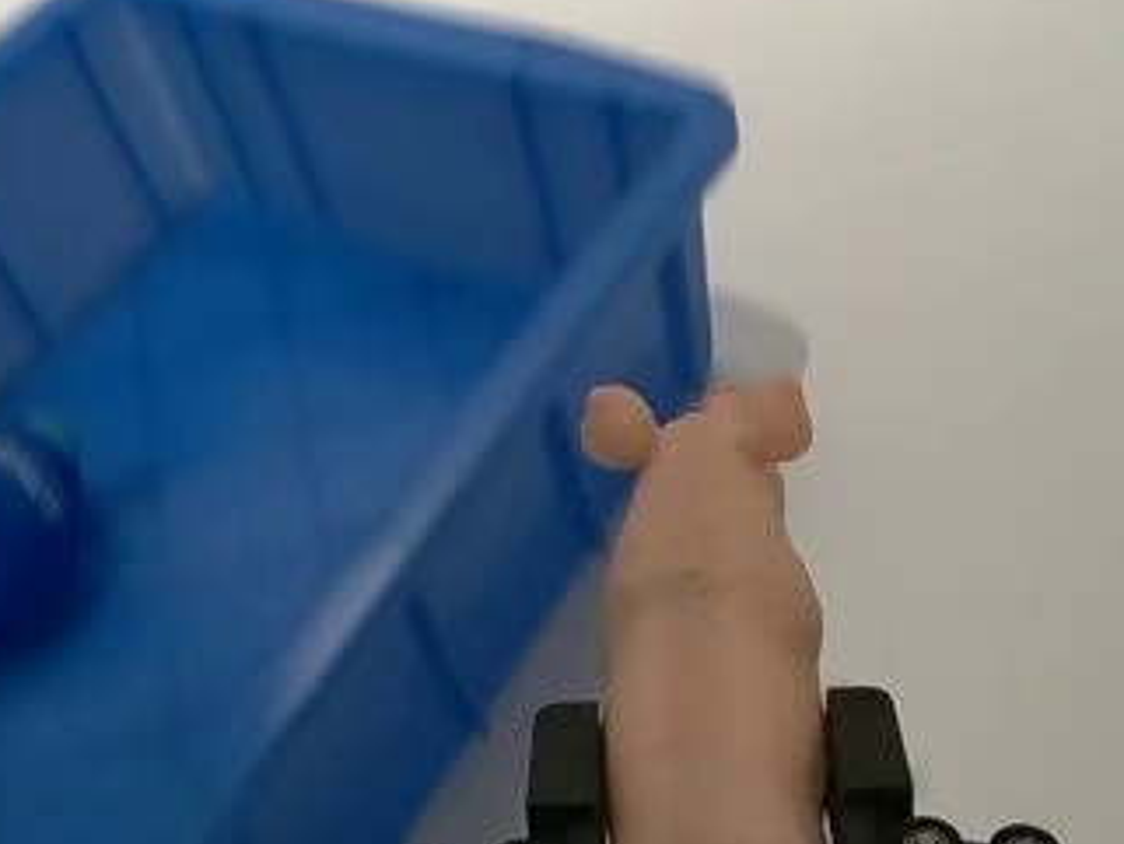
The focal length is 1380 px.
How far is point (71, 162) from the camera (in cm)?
34.1
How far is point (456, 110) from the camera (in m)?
0.31
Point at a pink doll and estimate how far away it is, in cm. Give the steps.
Location: (698, 572)
Edge pixels: (604, 711), (821, 702)
Apparent size = sqrt((821 - 604)^2 + (711 - 702)^2) = 217 px
Physical size ≈ 2.6 cm
Depth = focal length * physical size / apparent size = 1380 * 2.6 / 217 = 16.5 cm
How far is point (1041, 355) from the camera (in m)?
0.32
